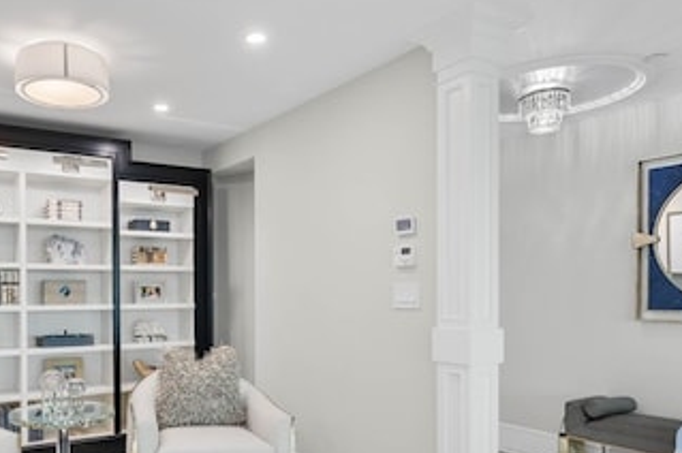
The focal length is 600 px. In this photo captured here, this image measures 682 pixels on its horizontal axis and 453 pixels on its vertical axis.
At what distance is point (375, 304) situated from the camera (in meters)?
3.53

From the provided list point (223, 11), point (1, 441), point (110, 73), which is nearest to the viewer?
point (1, 441)

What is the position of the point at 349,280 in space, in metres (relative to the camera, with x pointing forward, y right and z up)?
(3.72, 0.03, -0.34)

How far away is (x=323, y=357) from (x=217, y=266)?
6.93 feet

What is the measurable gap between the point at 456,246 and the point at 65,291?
2.99 m

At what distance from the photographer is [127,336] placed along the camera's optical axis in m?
4.71

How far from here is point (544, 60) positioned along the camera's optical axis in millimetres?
3676

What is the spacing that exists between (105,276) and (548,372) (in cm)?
354

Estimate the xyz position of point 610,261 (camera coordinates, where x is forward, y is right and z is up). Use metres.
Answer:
(4.69, 1.82, -0.29)

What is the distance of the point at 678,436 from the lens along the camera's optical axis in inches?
149

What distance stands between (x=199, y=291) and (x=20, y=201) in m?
1.56

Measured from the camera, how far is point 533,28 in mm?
3278

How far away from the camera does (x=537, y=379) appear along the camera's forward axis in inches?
196

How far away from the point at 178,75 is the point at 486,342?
2246 mm

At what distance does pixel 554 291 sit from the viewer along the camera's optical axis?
4.96m

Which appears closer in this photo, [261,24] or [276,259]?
[261,24]

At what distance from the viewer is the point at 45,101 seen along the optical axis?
3.03 m

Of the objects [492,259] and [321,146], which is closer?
[492,259]

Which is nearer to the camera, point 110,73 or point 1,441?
point 1,441

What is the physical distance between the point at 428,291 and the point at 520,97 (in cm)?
156

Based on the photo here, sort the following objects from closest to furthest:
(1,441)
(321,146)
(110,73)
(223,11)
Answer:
(1,441)
(223,11)
(110,73)
(321,146)

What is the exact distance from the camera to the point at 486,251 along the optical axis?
3.09 m

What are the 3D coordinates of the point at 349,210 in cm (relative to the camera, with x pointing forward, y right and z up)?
(377, 2, 8)
